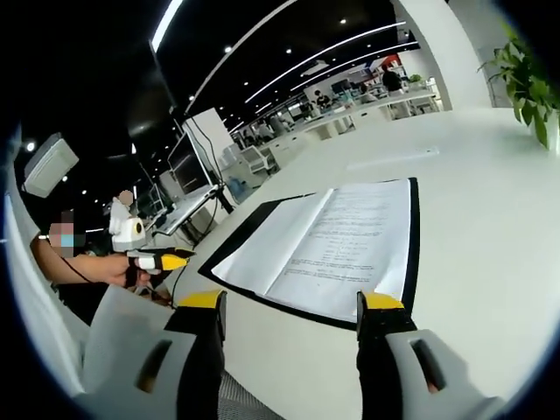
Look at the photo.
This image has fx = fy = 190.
which nearer pixel (276,251) vs pixel (327,201): Pixel (276,251).
range pixel (276,251) to pixel (362,101): 439.8 centimeters.
pixel (362,101) range from camera: 341.0 centimeters.
pixel (342,140) z distance from camera: 91.4 centimeters.
pixel (269,335) depth value: 20.0 centimeters.
deeper of pixel (375,116) and pixel (283,155): Pixel (283,155).
